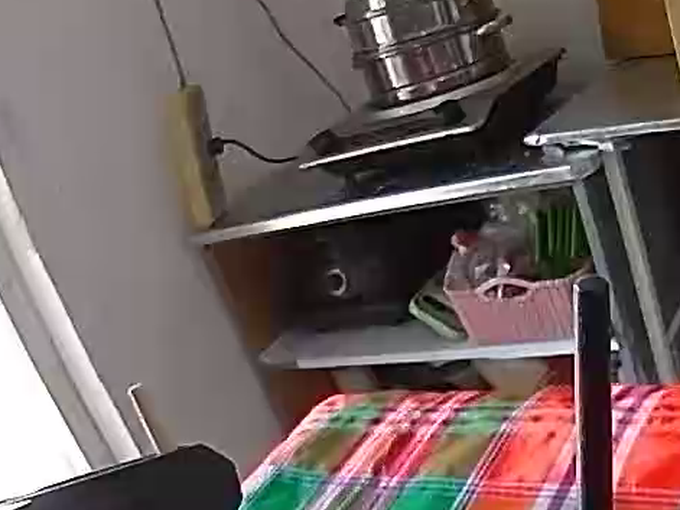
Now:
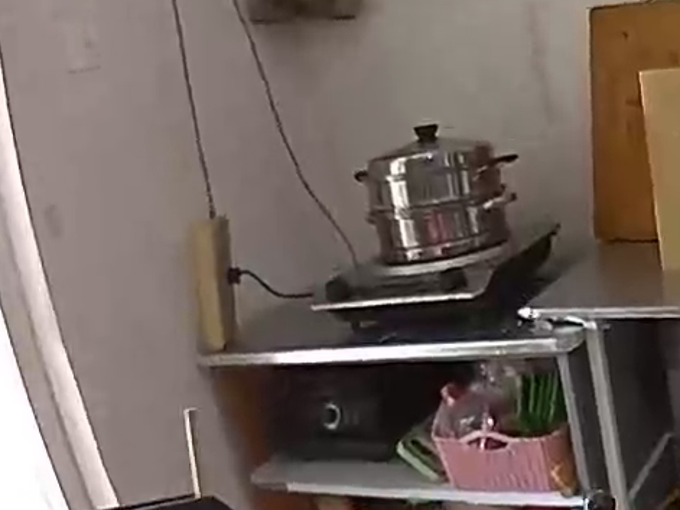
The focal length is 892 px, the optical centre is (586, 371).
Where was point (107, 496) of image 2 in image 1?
[102, 415]
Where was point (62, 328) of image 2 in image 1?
[32, 230]
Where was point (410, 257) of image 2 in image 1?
[402, 97]
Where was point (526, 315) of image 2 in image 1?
[533, 143]
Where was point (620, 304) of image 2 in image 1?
[638, 119]
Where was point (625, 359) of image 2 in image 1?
[650, 183]
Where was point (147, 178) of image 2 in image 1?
[108, 56]
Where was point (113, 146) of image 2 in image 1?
[66, 29]
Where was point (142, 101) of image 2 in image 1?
out of view
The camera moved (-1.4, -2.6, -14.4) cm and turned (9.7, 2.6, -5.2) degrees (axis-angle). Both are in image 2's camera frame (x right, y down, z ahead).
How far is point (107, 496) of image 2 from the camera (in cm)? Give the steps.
Match in image 1: (102, 415)
Lens distortion: too large to triangulate
Depth ≈ 135.2 cm
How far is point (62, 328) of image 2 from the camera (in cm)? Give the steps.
Match in image 1: (32, 230)
Lens distortion: too large to triangulate
Depth ≈ 124.9 cm
